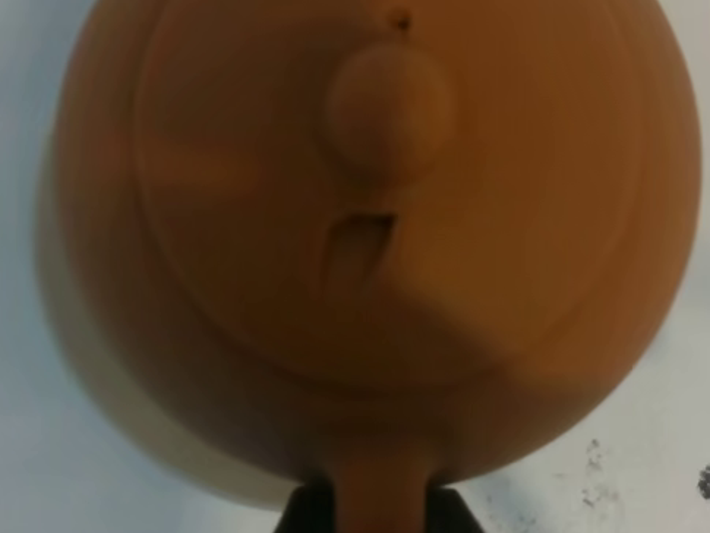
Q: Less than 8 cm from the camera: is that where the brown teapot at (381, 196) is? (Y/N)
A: N.
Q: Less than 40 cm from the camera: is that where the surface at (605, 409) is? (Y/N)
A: Y.
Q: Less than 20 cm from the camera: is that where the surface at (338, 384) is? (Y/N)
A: Y.
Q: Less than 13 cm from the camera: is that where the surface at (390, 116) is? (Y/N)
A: Y.
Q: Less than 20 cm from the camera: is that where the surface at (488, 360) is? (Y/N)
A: Y.
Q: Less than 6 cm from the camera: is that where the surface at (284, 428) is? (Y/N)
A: N.
